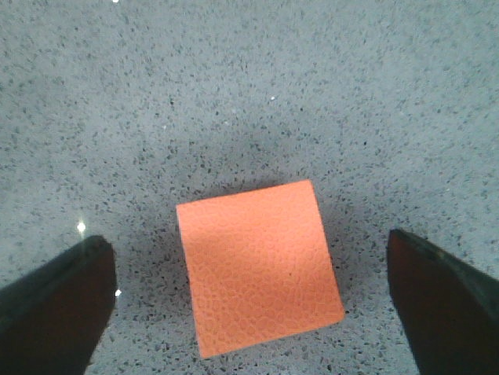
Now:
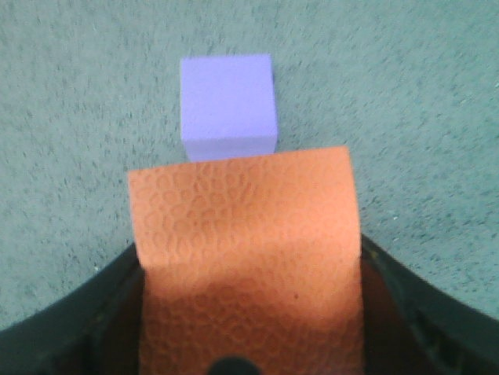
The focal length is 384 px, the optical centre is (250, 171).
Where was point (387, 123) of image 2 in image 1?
[121, 159]
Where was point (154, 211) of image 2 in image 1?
moved
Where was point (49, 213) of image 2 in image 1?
out of view
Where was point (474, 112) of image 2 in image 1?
[238, 138]
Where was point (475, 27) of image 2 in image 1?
[250, 27]
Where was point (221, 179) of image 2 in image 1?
moved
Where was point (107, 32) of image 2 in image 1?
out of view
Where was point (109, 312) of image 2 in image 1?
on the gripper
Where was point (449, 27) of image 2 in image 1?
[217, 29]
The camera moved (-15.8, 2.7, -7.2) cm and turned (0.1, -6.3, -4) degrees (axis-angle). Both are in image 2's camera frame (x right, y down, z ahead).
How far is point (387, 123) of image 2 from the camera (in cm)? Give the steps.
Match in image 1: (121, 159)
Lens distortion: small
Without the rotation = (121, 159) rotated by (-0.1, 6.3, 4) degrees = (168, 153)
Parallax in x = 168 - 387 = -219 px
Pixels from centre = 168 - 250 = -82 px
Depth = (focal length * move right - pixels from centre * move ahead) / parallax = (384 * (-15.8) - (-82) * (-7.2)) / (-219) = (-6067.2 - 590.4) / (-219) = -6657.6 / (-219) = 30.4 cm
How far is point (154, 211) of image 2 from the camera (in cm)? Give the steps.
Match in image 1: it moved, so can't triangulate
Depth: about 10.0 cm
